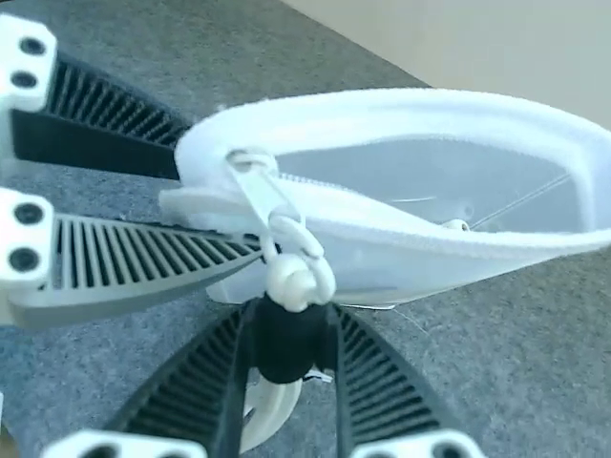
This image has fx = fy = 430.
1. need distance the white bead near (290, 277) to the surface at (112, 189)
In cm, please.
~28.1 cm
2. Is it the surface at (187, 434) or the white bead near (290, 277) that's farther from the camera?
the white bead near (290, 277)
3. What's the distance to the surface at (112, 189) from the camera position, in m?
~0.337 m
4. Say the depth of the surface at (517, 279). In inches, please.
~13.2 in
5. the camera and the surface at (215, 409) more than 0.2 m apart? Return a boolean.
false
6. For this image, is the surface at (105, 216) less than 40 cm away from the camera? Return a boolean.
true
